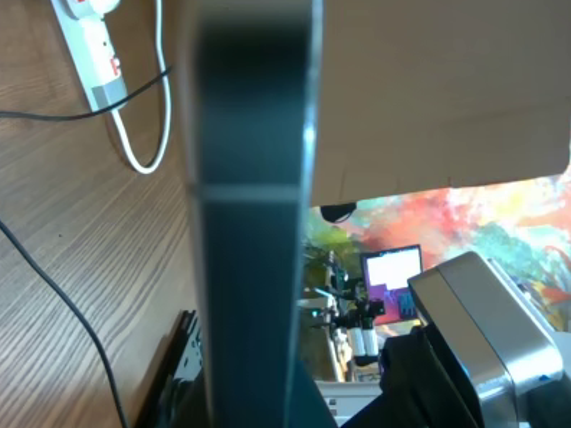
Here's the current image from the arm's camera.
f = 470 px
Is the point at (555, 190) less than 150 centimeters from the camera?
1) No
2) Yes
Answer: 1) No
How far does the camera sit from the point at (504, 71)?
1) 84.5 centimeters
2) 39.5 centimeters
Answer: 1) 84.5 centimeters
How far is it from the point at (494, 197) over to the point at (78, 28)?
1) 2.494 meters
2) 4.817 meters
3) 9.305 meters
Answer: 1) 2.494 meters
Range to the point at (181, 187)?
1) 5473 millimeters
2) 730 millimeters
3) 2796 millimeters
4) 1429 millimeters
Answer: 2) 730 millimeters
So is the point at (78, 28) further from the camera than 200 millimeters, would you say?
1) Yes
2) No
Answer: 1) Yes
